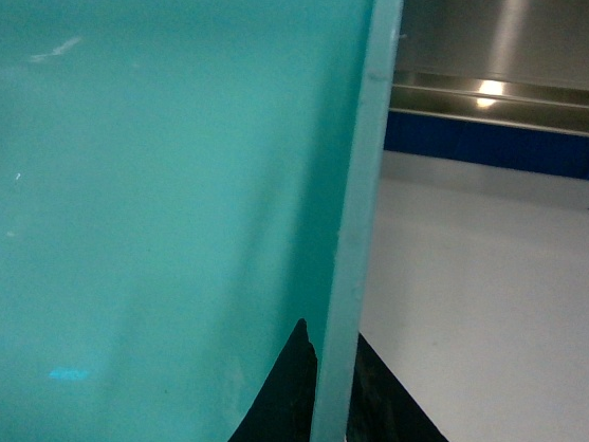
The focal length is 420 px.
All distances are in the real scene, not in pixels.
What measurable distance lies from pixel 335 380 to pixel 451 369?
0.807 ft

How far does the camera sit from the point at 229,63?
184 millimetres

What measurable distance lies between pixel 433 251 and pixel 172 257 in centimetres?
22.9

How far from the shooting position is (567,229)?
34.4cm

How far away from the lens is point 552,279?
1.048 ft

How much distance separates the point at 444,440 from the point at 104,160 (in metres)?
0.175

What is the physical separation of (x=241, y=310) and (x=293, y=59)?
4.18 inches

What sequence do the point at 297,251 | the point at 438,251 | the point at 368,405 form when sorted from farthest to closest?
the point at 438,251 > the point at 297,251 > the point at 368,405

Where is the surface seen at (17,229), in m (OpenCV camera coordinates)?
(-0.126, 0.004, 0.191)

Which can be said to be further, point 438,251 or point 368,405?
point 438,251

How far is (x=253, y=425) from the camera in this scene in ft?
0.218

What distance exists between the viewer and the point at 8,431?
17.1 centimetres

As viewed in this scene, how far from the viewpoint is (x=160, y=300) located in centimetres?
17.3

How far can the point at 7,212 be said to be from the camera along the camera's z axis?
0.193 meters

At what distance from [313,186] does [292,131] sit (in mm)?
25

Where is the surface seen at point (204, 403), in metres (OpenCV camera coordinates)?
(-0.035, 0.071, 0.161)

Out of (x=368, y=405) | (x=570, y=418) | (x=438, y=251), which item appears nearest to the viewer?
(x=368, y=405)

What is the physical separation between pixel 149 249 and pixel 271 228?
5.3 cm

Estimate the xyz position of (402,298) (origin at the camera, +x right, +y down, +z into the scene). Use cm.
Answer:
(8.1, 5.9, 31.6)

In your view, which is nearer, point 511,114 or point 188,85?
point 188,85

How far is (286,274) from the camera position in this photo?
167mm

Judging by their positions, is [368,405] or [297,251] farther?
[297,251]

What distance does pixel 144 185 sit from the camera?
183mm
